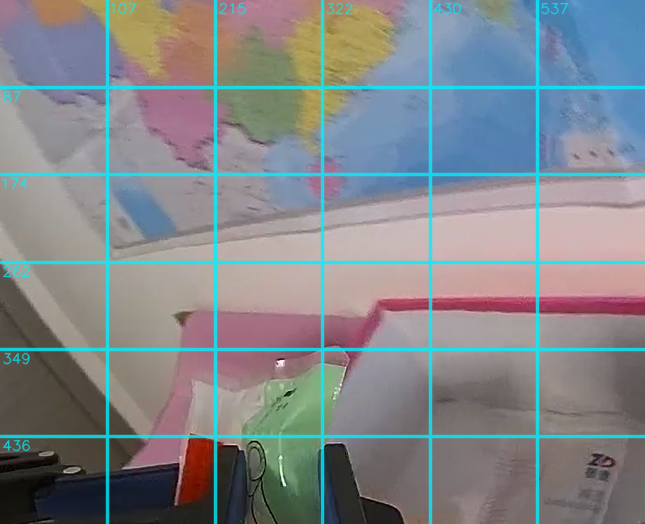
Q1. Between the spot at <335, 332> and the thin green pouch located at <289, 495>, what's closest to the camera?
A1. thin green pouch located at <289, 495>

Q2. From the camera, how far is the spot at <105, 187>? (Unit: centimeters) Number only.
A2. 60.4

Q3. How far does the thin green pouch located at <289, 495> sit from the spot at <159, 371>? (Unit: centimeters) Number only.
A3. 98.5

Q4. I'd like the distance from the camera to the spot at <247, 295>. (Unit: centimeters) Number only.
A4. 53.7

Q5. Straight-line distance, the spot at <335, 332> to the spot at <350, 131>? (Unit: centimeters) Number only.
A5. 18.0

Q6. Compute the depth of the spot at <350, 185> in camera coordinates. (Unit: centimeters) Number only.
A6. 34.5

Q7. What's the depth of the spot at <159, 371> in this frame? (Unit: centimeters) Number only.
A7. 102.1

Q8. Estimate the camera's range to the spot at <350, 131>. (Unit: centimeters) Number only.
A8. 31.4

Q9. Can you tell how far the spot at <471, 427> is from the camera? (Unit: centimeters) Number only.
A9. 31.1

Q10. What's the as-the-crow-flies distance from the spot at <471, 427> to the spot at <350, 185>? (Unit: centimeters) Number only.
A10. 17.3

